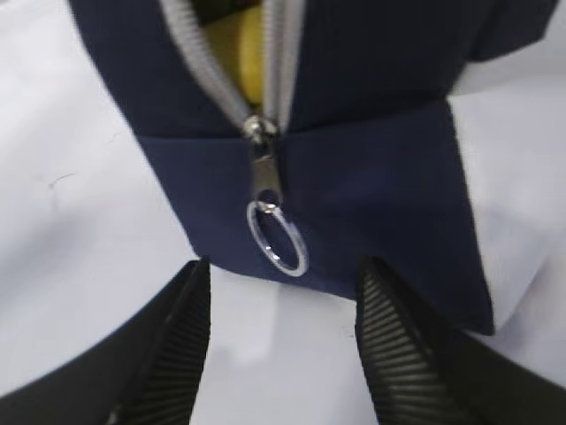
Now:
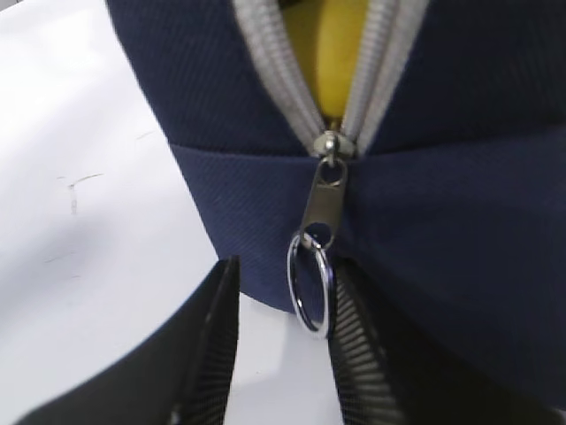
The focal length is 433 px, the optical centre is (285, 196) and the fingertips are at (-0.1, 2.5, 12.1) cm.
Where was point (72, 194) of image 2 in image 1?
[52, 192]
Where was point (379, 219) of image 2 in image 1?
[313, 182]
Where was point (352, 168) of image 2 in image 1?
[279, 144]
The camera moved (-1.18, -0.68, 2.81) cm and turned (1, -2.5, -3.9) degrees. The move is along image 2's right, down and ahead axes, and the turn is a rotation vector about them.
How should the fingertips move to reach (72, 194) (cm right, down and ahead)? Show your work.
Match in image 1: (52, 192)
Lens distortion: small
With the camera's turn undone = (52, 192) rotated by (-1, 2.5, 3.9) degrees = (76, 185)
Parallax in y = 185 - 194 = -9 px, too small to triangulate
Depth by eye ≈ 28.2 cm
Right of the camera ≈ -13.7 cm
Down from the camera ≈ -0.1 cm
From the fingertips = (right, down, depth) - fingertips = (-13.7, -0.1, 28.2) - (-0.1, 2.5, 12.1) = (-13.6, -2.6, 16.1) cm
Would closing now pinch that exact spot? no
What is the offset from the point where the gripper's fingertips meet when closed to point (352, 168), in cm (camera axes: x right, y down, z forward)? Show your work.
Match in image 1: (279, 144)
Lens distortion: small
With the camera's turn undone = (279, 144) rotated by (-1, 2.5, 3.9) degrees = (301, 152)
Parallax in x = 301 - 352 = -51 px
Pixels from centre = 301 - 285 = 16 px
Depth = (focal length * move right - pixels from centre * move ahead) / parallax = (433 * (-1.18) - 16 * 2.81) / (-51) = (-510.94 - 44.96) / (-51) = -555.9 / (-51) = 10.9 cm
Right of the camera = (x - centre x) * depth / focal length = (352 - 285) * 10.9 / 433 = 1.7 cm
Down from the camera = (y - centre y) * depth / focal length = (168 - 196) * 10.9 / 433 = -0.7 cm
From the fingertips = (right, down, depth) - fingertips = (1.7, -0.7, 10.9) - (-0.1, 2.5, 12.1) = (1.8, -3.2, -1.2) cm
Would closing now pinch that exact spot? no
